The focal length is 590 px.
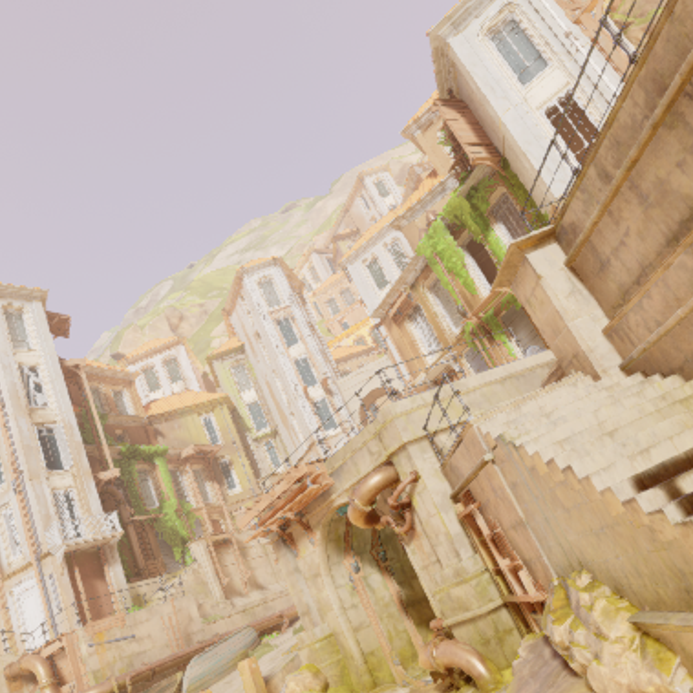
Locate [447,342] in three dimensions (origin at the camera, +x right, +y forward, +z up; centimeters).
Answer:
(475, 2796, 5)

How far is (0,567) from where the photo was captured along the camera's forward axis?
2807 cm

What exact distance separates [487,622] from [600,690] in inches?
198

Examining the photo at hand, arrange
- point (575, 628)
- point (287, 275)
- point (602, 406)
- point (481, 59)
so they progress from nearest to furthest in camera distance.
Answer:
point (575, 628) → point (602, 406) → point (481, 59) → point (287, 275)

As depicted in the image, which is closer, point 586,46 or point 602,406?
point 602,406

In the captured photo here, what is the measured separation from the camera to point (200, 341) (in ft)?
239

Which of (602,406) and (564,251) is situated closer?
(602,406)

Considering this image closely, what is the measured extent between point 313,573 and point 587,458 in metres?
12.2

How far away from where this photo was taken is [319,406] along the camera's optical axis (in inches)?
1782

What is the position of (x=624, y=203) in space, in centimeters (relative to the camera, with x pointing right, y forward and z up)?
(410, 892, 206)

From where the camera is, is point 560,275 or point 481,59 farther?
point 481,59

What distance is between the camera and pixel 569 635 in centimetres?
765

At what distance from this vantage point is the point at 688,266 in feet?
25.8

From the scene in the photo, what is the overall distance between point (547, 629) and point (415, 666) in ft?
33.0

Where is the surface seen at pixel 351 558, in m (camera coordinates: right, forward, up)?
(0.16, 17.45, -6.55)

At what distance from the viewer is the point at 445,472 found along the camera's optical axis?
13.3 meters

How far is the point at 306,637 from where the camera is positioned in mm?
17007

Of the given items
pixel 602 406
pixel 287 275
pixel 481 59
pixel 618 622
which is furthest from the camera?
pixel 287 275

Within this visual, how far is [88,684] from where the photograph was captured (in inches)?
782

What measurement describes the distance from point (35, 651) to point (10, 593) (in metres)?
7.91

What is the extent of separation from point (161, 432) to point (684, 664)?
1650 inches

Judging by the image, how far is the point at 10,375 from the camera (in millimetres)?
31246

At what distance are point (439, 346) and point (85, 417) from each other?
2466 centimetres
